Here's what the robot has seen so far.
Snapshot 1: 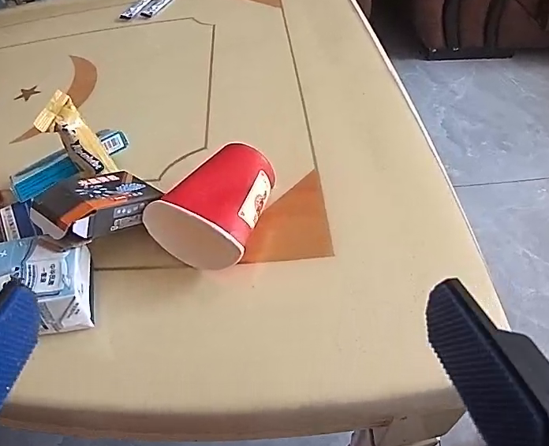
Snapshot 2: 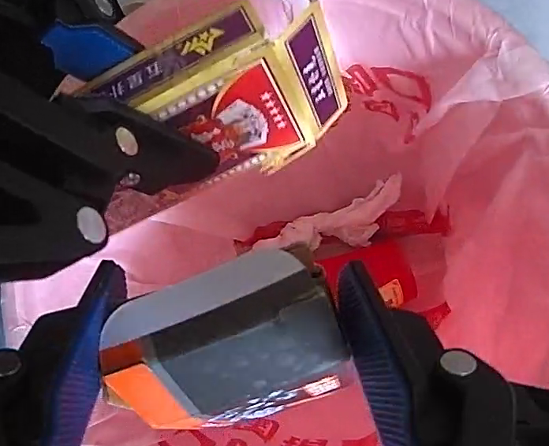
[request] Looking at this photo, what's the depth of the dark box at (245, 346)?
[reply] 4 inches.
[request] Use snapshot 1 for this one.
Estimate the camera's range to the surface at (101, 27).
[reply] The camera is 27 inches from the surface at (101, 27).
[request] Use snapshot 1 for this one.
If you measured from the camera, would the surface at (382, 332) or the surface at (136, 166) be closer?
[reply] Should be the surface at (382, 332).
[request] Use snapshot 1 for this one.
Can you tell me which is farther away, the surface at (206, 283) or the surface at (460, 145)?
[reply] That's the surface at (460, 145).
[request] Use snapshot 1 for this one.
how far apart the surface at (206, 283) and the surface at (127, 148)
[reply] Around 7 inches.
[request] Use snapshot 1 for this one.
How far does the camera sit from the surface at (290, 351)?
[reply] Roughly 12 inches.
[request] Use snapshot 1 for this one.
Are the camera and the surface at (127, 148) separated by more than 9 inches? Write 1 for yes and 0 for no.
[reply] 1
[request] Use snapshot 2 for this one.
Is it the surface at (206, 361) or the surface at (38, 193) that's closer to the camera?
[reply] Going with the surface at (38, 193).
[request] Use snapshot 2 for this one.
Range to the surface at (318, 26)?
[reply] 5 inches or so.
